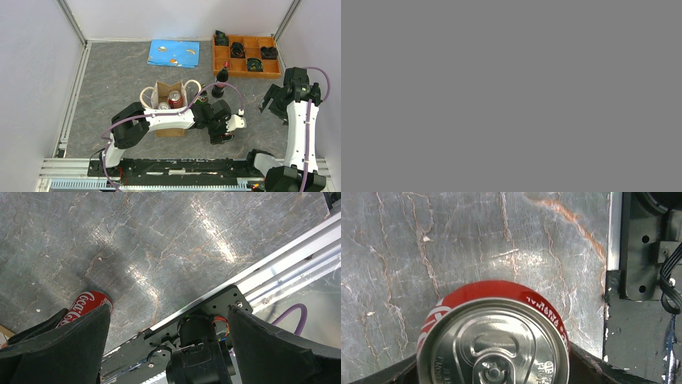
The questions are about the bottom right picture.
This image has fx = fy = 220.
Input: Tell me the gap between the fingertips and the red aluminium cola can at column 493, row 368. Reply in plain English.
Output: The red aluminium cola can at column 493, row 368 is 6.4 cm away.
